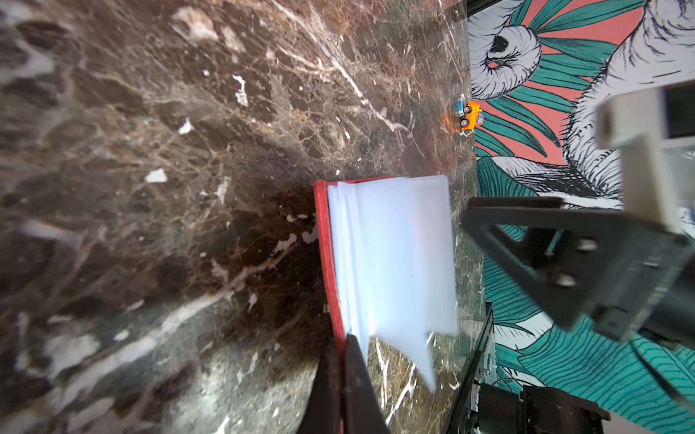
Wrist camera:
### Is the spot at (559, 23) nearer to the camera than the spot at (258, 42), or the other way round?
The spot at (258, 42).

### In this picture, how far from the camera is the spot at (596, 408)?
Roughly 30.3cm.

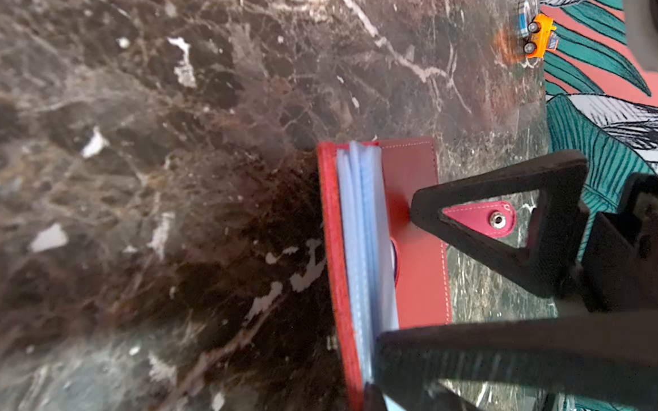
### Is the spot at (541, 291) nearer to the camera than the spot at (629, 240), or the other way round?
The spot at (629, 240).

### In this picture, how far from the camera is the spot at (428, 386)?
Roughly 9.3cm.

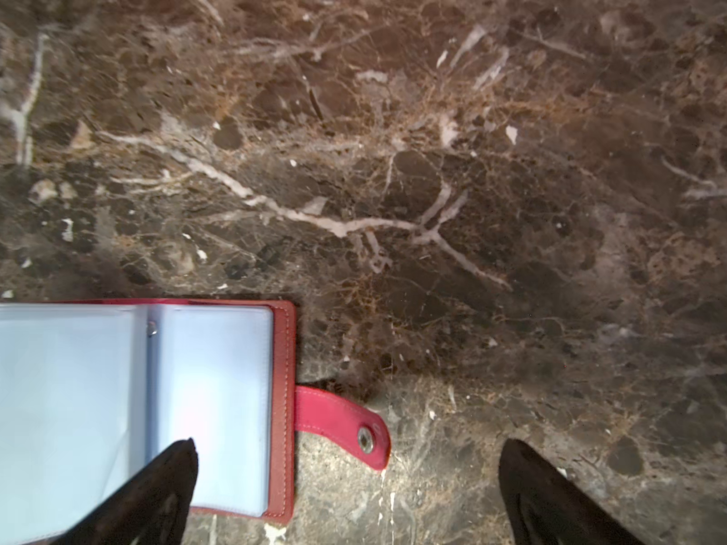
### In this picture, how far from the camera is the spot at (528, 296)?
Roughly 15.5cm.

